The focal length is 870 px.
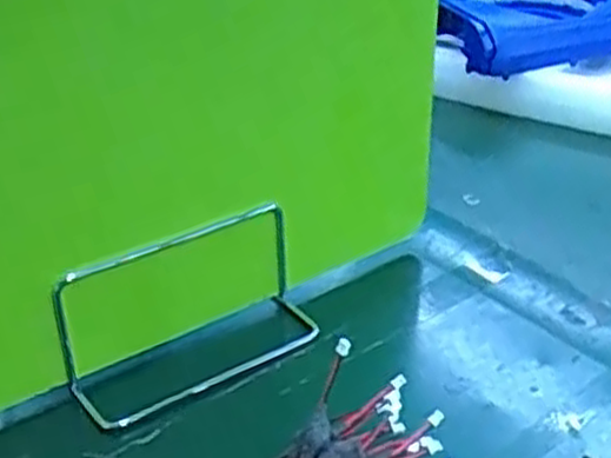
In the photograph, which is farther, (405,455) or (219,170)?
(219,170)

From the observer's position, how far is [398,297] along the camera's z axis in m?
0.578

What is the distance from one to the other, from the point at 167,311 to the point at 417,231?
0.612 feet

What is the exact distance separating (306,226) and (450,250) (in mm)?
104

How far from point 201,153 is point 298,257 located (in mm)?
178

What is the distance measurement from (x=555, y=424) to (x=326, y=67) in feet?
0.756

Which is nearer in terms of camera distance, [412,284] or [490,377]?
[490,377]

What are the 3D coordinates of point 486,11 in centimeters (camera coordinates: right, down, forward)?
(16.3, -19.6, 77.2)

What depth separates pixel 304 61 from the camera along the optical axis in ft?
1.393

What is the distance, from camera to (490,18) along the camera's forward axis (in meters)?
0.762

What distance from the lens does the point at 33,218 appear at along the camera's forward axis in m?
0.467

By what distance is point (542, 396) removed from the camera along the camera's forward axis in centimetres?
49.1

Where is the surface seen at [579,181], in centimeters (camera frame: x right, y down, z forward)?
(23.4, -4.0, 73.2)

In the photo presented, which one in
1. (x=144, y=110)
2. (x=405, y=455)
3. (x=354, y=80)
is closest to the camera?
(x=144, y=110)

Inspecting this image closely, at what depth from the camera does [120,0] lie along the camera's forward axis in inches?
9.92

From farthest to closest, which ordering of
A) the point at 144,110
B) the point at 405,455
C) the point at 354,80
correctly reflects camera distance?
1. the point at 354,80
2. the point at 405,455
3. the point at 144,110

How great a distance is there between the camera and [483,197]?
0.704m

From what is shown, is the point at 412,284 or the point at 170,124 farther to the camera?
the point at 412,284

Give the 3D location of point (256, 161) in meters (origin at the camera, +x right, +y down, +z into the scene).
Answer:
(-0.029, -0.039, 0.502)

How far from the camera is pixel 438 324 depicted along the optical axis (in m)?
0.541

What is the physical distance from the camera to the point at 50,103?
1.124ft

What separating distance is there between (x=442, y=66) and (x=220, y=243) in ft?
1.116

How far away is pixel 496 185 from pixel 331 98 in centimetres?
28.8
